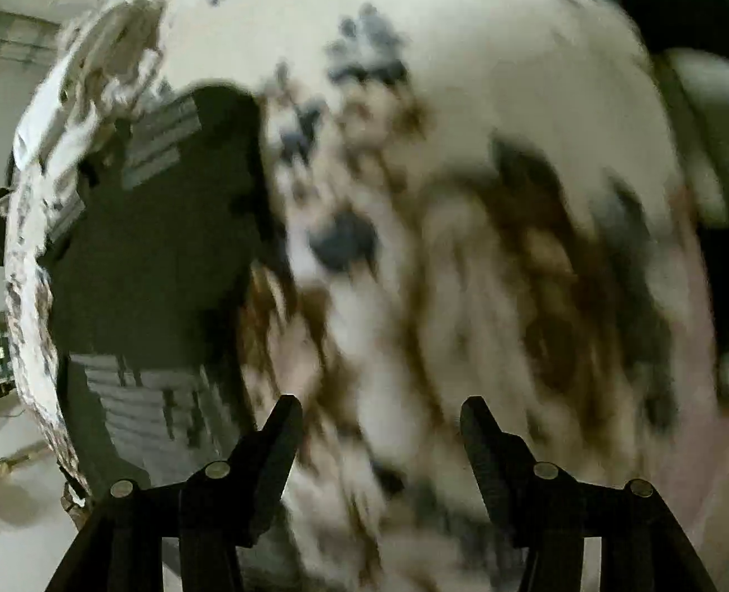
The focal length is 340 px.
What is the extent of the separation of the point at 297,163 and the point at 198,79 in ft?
0.600

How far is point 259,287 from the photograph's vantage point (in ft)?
0.761

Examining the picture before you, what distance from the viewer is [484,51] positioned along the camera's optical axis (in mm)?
159

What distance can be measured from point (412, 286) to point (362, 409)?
0.268ft

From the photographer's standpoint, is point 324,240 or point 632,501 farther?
point 324,240

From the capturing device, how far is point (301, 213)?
0.218 metres

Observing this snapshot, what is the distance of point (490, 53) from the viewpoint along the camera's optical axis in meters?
0.158

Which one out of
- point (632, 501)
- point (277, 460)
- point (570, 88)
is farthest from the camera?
point (570, 88)

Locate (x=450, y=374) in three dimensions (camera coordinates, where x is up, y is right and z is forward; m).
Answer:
(-0.043, 0.047, 0.182)

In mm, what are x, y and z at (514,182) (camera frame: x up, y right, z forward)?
(61, 79, 162)

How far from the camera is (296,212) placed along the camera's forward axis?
0.219 metres

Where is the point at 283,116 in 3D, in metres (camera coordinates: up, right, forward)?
(0.133, -0.060, 0.223)

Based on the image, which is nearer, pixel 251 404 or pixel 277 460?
pixel 277 460

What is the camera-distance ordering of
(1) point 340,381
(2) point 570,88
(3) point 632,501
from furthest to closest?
(1) point 340,381, (2) point 570,88, (3) point 632,501

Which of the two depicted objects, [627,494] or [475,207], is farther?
[475,207]

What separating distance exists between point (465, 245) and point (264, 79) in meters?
0.211

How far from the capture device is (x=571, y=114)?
14.2cm

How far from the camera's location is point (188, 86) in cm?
26.7

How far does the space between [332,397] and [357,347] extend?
0.126 feet

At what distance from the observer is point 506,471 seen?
0.241 ft

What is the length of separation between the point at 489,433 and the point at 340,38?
0.265 meters

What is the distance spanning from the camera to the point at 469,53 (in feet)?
0.538

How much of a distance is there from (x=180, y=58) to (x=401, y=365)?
0.404 meters
